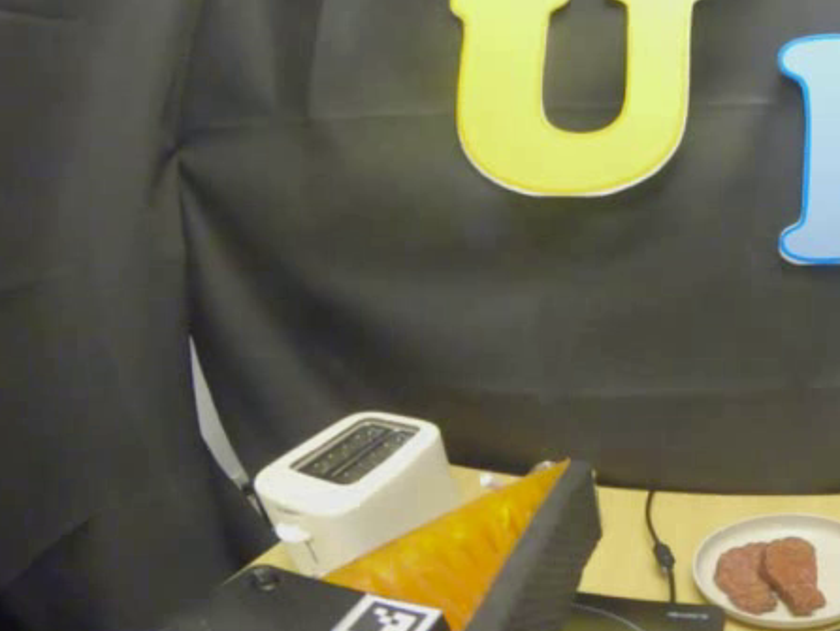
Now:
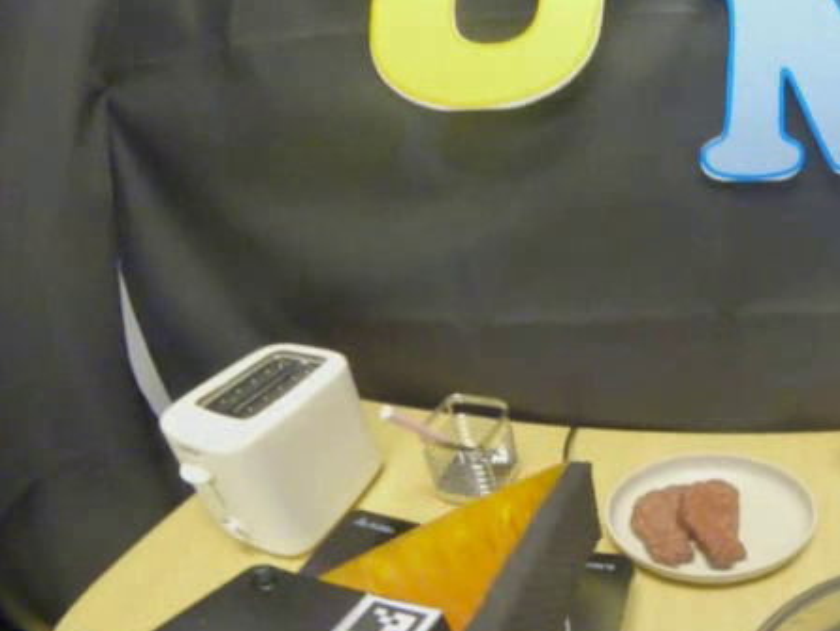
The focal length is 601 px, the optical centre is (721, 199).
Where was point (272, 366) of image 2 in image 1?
[362, 433]
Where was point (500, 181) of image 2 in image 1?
[589, 262]
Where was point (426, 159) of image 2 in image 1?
[514, 240]
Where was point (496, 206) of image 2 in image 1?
[585, 285]
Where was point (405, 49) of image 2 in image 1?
[494, 135]
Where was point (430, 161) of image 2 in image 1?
[517, 242]
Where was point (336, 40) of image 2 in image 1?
[421, 120]
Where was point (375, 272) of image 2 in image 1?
[462, 343]
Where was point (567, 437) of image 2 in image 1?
[647, 500]
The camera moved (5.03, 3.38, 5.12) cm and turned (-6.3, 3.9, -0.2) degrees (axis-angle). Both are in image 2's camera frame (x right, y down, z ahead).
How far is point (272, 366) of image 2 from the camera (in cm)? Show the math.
In image 1: (362, 433)
Lens distortion: too large to triangulate
Estimated depth ~ 52.2 cm
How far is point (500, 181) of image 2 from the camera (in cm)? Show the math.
In image 1: (589, 262)
Lens distortion: too large to triangulate
Estimated depth ~ 72.8 cm
